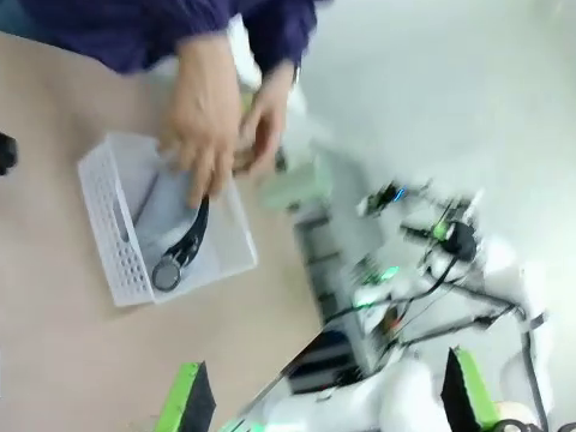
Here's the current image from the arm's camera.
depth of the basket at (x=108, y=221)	0.51 m
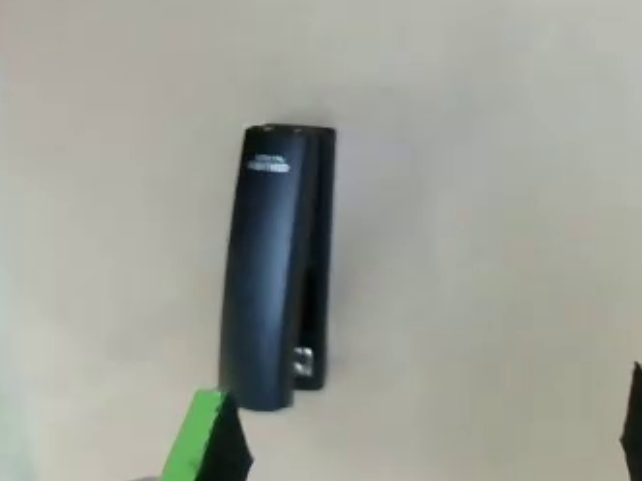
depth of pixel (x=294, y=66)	0.30 m
